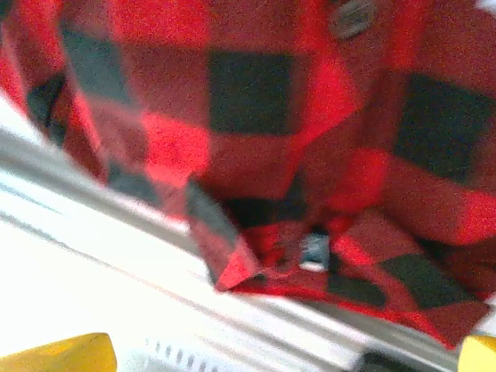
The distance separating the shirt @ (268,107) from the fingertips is 100 mm.
